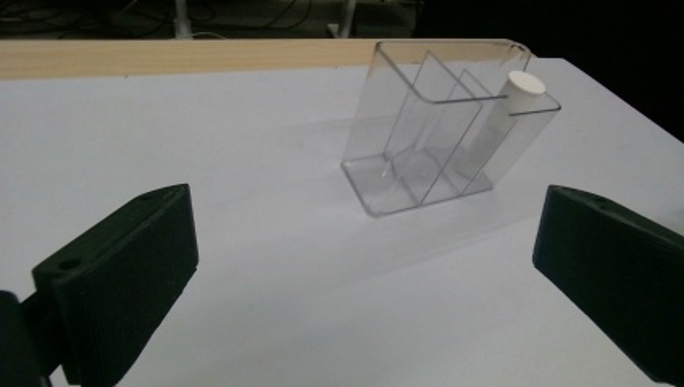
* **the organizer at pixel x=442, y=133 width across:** 13.4 centimeters
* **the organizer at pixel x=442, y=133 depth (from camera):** 20.3 centimeters
